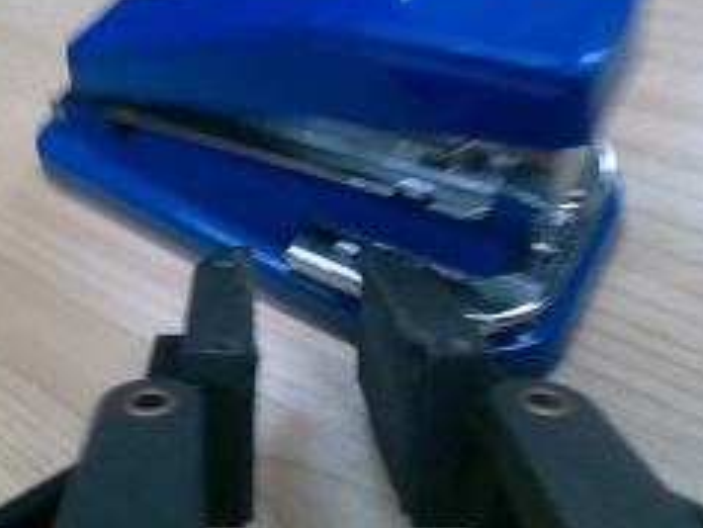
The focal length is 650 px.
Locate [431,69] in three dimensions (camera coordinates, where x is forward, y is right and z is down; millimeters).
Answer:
(81, 9, -24)

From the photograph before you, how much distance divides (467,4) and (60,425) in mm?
104

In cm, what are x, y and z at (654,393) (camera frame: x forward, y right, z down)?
(11.6, 5.0, 2.2)

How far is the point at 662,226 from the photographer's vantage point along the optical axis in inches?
5.34

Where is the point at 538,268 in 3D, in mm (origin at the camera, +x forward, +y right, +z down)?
(112, 30, 1)

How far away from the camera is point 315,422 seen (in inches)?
4.63

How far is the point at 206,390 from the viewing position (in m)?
0.072

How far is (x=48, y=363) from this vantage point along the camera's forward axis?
0.424 feet

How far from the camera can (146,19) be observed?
128 millimetres

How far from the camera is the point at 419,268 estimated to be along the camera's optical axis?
0.096 metres

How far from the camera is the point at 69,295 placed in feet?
0.458

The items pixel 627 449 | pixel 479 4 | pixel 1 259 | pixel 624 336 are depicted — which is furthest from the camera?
pixel 1 259

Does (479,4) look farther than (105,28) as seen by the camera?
No

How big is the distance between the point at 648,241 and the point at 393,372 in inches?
2.93

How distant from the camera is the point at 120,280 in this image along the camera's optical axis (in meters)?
0.141

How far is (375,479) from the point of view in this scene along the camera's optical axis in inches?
4.36

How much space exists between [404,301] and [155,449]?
0.123ft

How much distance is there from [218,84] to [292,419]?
6.3cm

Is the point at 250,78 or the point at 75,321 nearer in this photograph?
the point at 250,78

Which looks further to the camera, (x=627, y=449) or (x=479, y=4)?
(x=479, y=4)

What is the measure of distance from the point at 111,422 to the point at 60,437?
0.216ft

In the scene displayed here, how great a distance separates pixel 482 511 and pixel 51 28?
20.8cm

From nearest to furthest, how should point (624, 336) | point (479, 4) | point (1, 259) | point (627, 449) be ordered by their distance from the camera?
point (627, 449), point (479, 4), point (624, 336), point (1, 259)
